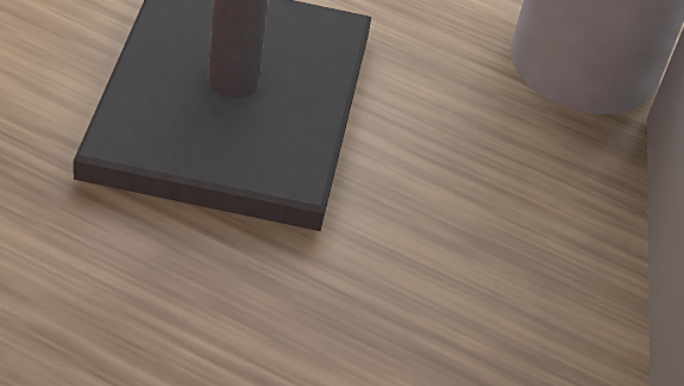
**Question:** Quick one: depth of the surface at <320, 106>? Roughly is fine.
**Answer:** ~58 cm.

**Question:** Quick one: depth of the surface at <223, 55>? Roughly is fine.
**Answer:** ~56 cm.

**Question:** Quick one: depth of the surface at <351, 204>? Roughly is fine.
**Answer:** ~56 cm.

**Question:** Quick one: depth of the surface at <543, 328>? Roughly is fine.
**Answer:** ~53 cm.

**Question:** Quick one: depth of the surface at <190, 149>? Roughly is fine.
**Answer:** ~55 cm.

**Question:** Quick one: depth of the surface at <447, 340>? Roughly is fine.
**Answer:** ~52 cm.

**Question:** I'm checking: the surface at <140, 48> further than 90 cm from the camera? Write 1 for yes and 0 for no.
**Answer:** 0

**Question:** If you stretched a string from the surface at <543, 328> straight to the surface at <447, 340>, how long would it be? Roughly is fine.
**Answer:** ~4 cm.

